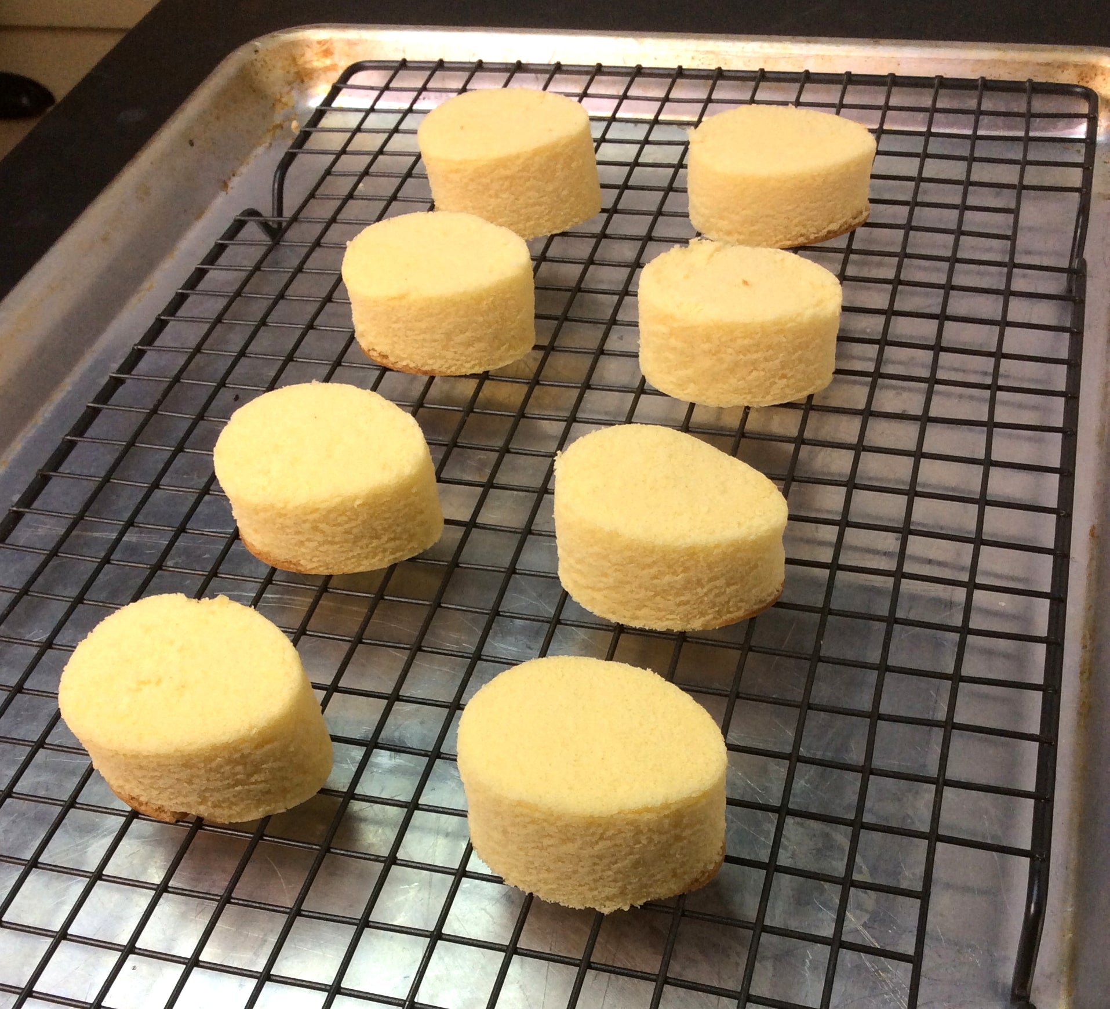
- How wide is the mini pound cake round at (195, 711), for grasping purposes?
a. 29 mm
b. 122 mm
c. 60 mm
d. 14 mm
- c
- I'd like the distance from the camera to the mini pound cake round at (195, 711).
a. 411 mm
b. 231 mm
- a
